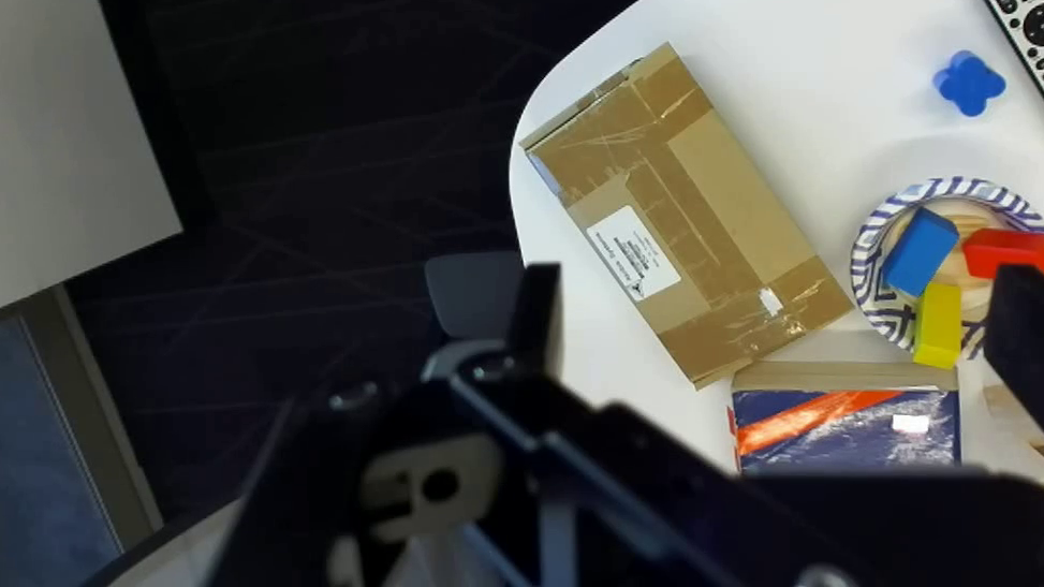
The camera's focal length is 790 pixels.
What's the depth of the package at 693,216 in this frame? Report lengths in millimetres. about 623 mm
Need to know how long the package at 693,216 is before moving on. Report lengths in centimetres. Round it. about 26 cm
